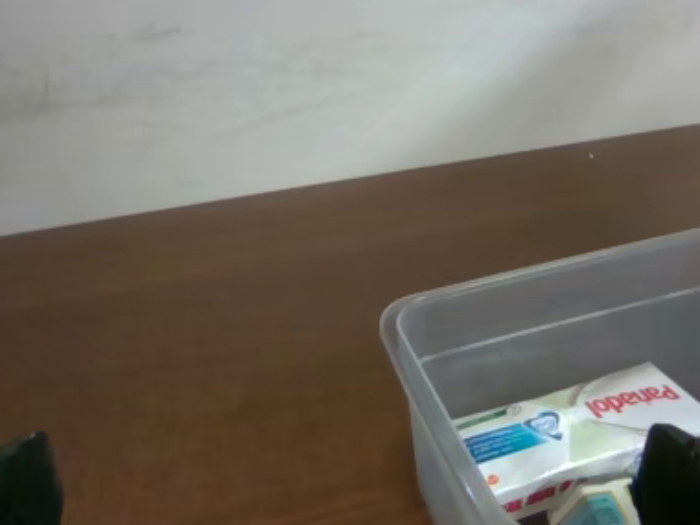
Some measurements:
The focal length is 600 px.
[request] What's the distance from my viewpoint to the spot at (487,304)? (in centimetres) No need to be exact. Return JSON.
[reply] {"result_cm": 27}
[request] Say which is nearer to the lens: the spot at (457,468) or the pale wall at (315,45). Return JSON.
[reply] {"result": "spot at (457,468)"}
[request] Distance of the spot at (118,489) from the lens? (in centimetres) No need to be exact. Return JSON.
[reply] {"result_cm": 31}
